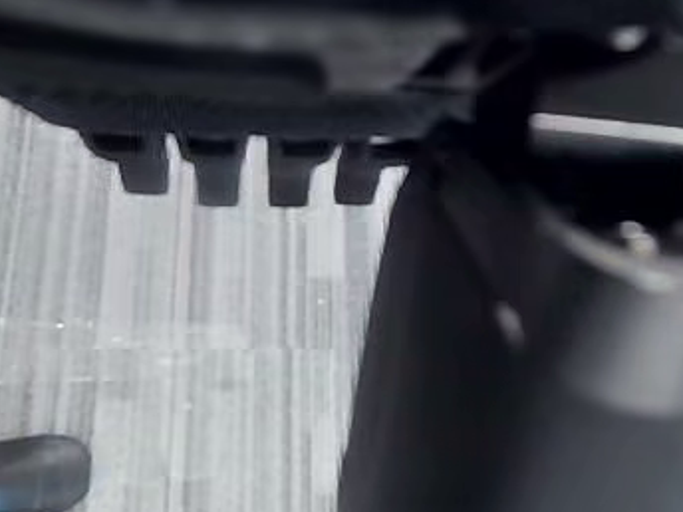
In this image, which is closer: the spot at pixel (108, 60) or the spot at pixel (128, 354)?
The spot at pixel (108, 60) is nearer.

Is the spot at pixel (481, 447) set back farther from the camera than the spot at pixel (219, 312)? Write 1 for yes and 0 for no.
0

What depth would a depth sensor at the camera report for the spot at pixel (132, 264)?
About 59.1 cm.

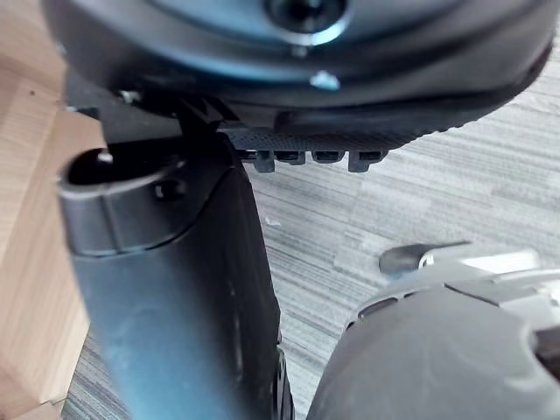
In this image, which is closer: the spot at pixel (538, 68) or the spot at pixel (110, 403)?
The spot at pixel (538, 68) is nearer.

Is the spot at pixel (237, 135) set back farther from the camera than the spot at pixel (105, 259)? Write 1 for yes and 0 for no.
1

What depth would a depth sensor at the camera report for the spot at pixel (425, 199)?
About 56.0 cm.

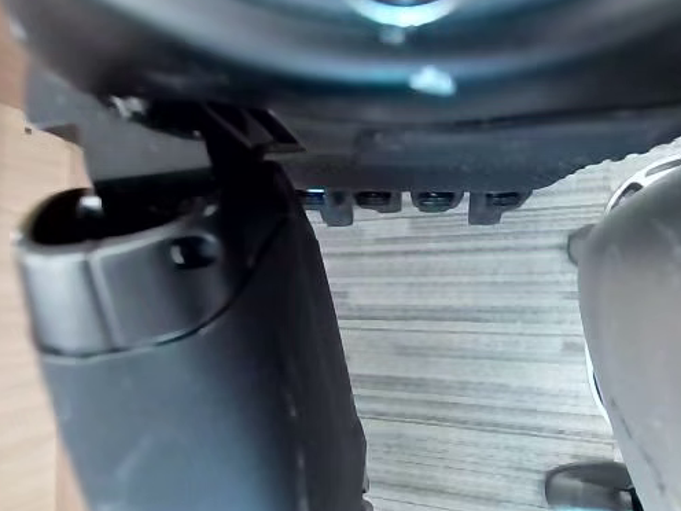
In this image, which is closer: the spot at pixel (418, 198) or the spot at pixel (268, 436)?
The spot at pixel (268, 436) is nearer.

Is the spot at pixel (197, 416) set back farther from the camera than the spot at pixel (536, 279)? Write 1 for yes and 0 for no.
0

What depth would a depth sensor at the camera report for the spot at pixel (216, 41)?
About 4.6 cm.

